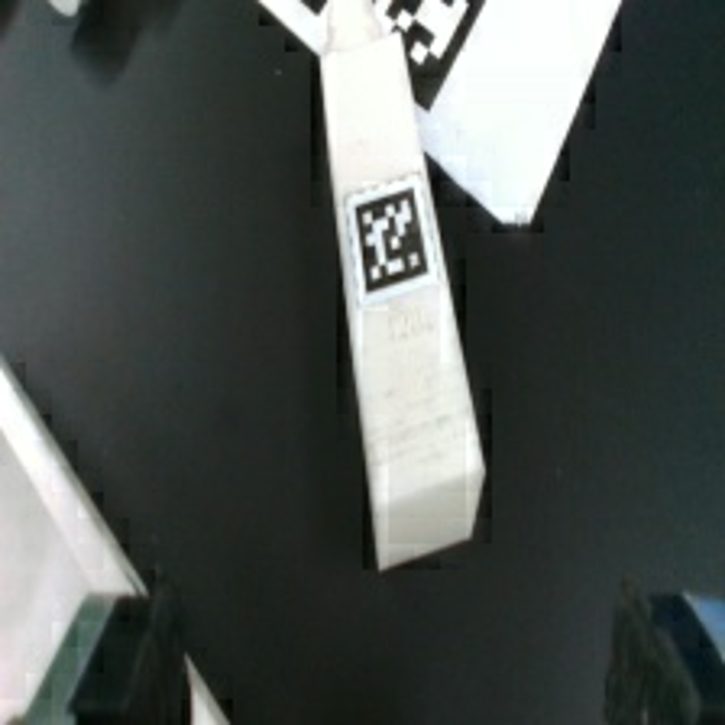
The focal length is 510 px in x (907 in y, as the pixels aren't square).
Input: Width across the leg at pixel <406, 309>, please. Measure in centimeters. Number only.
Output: 3.0
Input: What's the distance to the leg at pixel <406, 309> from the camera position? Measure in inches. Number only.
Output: 6.0
